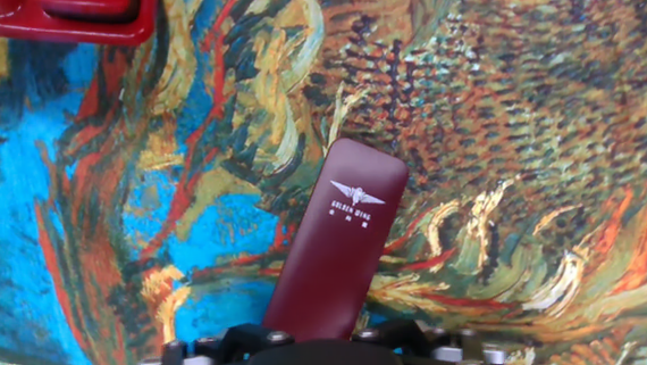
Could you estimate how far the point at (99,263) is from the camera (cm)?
30.2 centimetres.
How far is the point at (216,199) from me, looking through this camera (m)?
0.306 metres.
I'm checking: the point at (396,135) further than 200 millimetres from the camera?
Yep.
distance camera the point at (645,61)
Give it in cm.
31.5 centimetres.
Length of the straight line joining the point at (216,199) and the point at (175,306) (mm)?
68 millimetres.
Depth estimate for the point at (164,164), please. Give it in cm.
30.5 centimetres.
